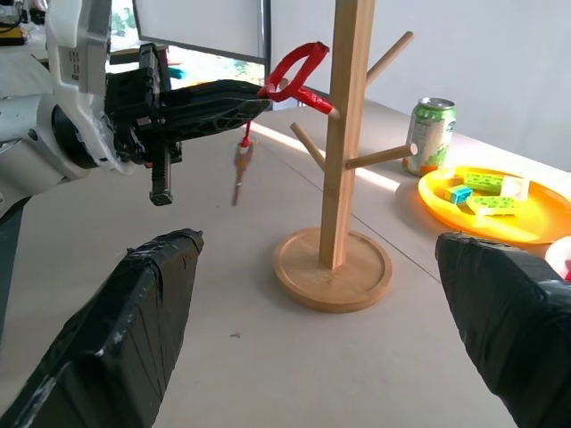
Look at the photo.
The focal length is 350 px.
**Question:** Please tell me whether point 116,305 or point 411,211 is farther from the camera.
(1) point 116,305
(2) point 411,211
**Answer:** 2

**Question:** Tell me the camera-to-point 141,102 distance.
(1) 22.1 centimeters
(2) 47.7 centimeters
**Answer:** 1

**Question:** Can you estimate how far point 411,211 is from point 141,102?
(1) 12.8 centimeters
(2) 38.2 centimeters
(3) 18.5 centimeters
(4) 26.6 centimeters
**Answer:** 2

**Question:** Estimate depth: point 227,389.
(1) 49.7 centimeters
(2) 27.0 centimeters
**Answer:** 2

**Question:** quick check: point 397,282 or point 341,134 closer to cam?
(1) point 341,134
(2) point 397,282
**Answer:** 1

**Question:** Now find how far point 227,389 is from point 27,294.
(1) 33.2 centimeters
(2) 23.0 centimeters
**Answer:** 2

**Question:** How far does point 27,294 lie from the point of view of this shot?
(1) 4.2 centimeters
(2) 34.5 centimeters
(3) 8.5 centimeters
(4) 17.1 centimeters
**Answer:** 2

